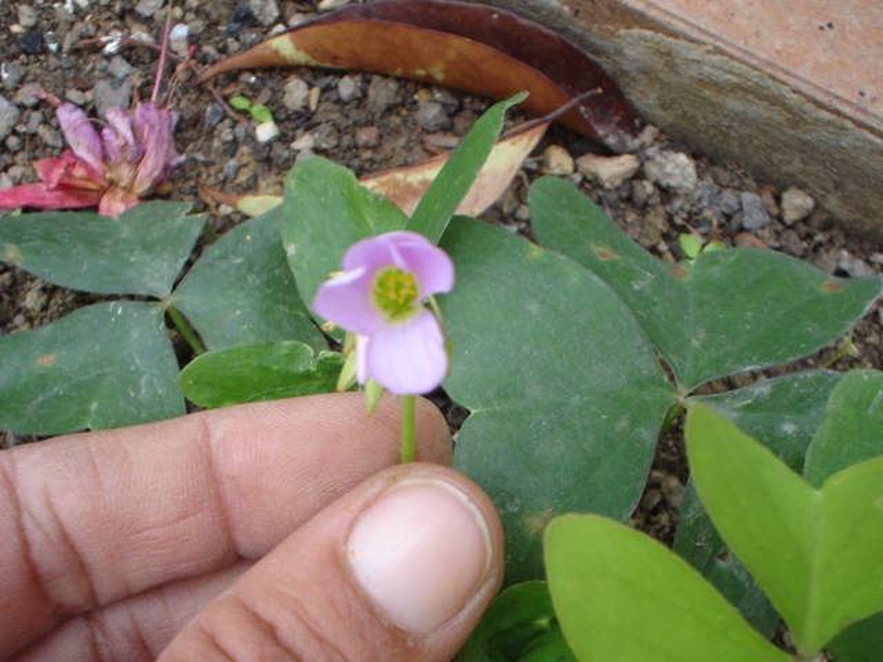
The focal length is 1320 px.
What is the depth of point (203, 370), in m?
0.18
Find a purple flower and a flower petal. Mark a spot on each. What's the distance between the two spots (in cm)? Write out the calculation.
Purple flower: at (392, 309), depth ≈ 14.1 cm
Flower petal: at (404, 259), depth ≈ 13.7 cm
Difference across the image ≈ 0.5 cm
Depth difference = 14.1 - 13.7 = 0.4 cm
Distance = √(difference across the image² + depth difference²) = √(0.5² + 0.4²) = 0.6 cm
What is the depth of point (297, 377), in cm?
18.4
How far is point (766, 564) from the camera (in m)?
0.14
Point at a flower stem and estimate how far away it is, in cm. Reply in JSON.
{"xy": [407, 429], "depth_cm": 15.3}
